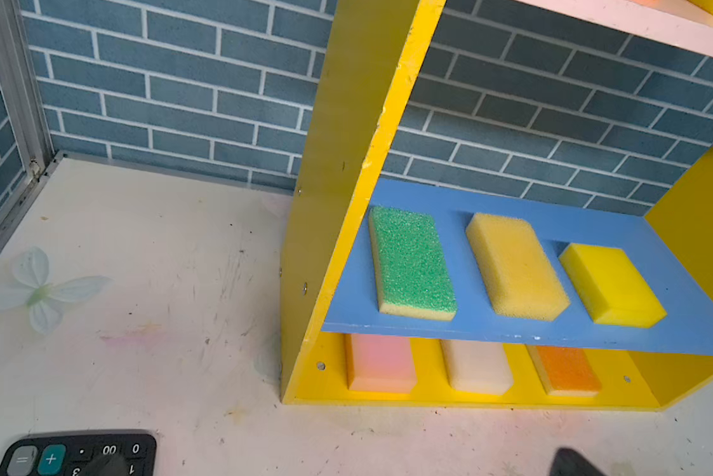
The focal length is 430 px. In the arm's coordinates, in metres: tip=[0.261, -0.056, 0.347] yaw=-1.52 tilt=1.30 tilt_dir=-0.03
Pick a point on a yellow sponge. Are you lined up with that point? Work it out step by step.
Yellow sponge: at (618, 296)
Spot straight below the gripper: below the image
Gap right in the image ≈ 0.349 m
Gap up in the image ≈ 0.233 m
Image right, in the arm's axes = (cos(yaw), sin(yaw)) = (cos(-1.52), sin(-1.52)) = (0.051, -0.999)
Image up, in the arm's axes = (-sin(yaw), cos(yaw)) = (0.999, 0.051)
Move = gap right * image right + gap up * image up = 0.349 * (0.051, -0.999) + 0.233 * (0.999, 0.051) = (0.251, -0.337) m
Target = tip + move = (0.261, -0.056) + (0.251, -0.337) = (0.512, -0.393) m
Length of the move = sqrt(0.251^2 + (-0.337)^2) = 0.420 m
Lined up (within 0.02 m)? 0.420 >= 0.02, so no
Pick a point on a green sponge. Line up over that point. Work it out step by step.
Green sponge: at (410, 262)
Spot straight below the gripper: below the image
Gap right in the image ≈ 0.129 m
Gap up in the image ≈ 0.238 m
Image right, in the arm's axes = (cos(yaw), sin(yaw)) = (cos(-1.52), sin(-1.52)) = (0.051, -0.999)
Image up, in the arm's axes = (-sin(yaw), cos(yaw)) = (0.999, 0.051)
Move = gap right * image right + gap up * image up = 0.129 * (0.051, -0.999) + 0.238 * (0.999, 0.051) = (0.244, -0.117) m
Target = tip + move = (0.261, -0.056) + (0.244, -0.117) = (0.505, -0.173) m
Length of the move = sqrt(0.244^2 + (-0.117)^2) = 0.271 m
Lined up already (within 0.02 m)? 0.271 >= 0.02, so no
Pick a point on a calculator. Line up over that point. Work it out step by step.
Calculator: at (42, 466)
Spot straight below the gripper: below the image
Gap right in the image ≈ -0.155 m
Gap up in the image ≈ 0.102 m
Image right, in the arm's axes = (cos(yaw), sin(yaw)) = (cos(-1.52), sin(-1.52)) = (0.051, -0.999)
Image up, in the arm's axes = (-sin(yaw), cos(yaw)) = (0.999, 0.051)
Move = gap right * image right + gap up * image up = -0.155 * (0.051, -0.999) + 0.102 * (0.999, 0.051) = (0.094, 0.160) m
Target = tip + move = (0.261, -0.056) + (0.094, 0.160) = (0.355, 0.104) m
Length of the move = sqrt(0.094^2 + 0.160^2) = 0.186 m
Lined up already (within 0.02 m)? 0.186 >= 0.02, so no
